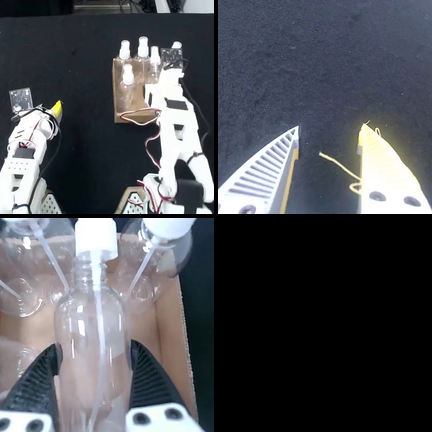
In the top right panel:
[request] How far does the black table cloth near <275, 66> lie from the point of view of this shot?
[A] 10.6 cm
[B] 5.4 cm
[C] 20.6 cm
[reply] [C]
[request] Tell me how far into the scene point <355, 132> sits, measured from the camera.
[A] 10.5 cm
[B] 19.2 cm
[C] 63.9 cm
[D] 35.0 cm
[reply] [B]
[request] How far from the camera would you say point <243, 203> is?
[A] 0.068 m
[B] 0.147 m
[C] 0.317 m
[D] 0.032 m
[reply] [A]
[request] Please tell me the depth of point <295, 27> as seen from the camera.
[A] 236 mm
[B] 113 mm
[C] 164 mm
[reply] [A]
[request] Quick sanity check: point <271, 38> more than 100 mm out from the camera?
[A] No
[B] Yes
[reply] [B]
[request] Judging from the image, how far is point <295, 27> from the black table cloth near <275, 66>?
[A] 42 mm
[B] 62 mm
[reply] [B]
